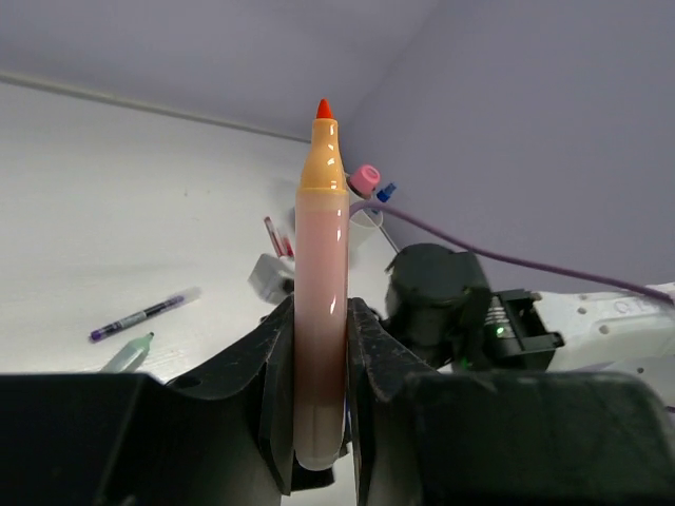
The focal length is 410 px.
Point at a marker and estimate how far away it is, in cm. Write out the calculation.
Location: (322, 265)
Edge pixels: (318, 469), (325, 99)
Apparent size = √((325 - 318)² + (469 - 99)²) = 370 px
Actual size ≈ 10.6 cm
Depth = focal length · actual size / apparent size = 410 · 10.6 / 370 = 11.7 cm
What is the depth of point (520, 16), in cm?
78.2
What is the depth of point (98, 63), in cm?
65.5
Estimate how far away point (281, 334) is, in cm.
10.4
